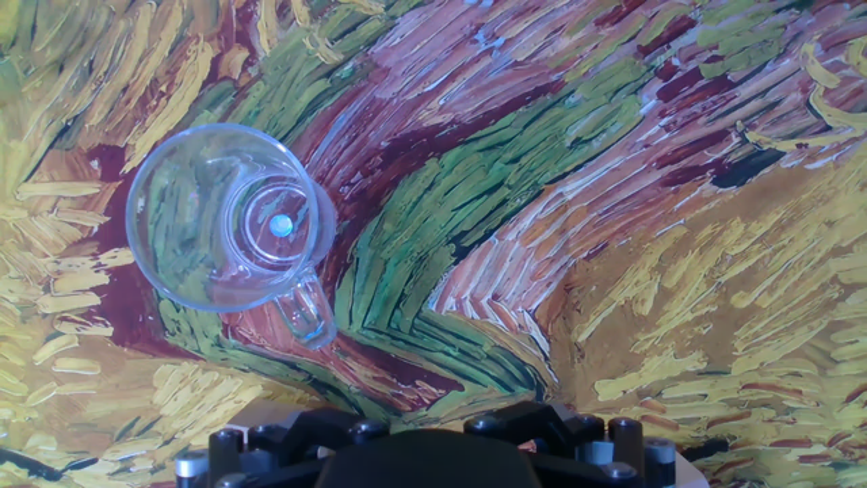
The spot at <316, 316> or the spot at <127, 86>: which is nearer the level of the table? the spot at <127, 86>
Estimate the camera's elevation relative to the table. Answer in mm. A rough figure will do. 418 millimetres
